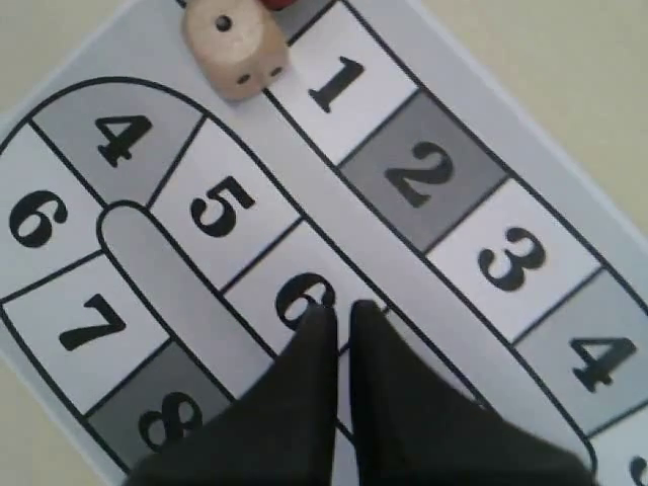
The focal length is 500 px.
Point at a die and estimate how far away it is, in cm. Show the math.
Pixel: (236, 44)
Opposite edges: (198, 62), (272, 17)
Span in pixels = √((272 − 198)² + (62 − 17)²) = 87 px
Physical span ≈ 2.9 cm
Distance = focal length × physical span / span in pixels = 500 × 2.9 / 87 = 16.7 cm
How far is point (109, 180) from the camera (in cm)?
19.7
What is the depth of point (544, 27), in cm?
19.1
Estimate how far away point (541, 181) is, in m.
0.188
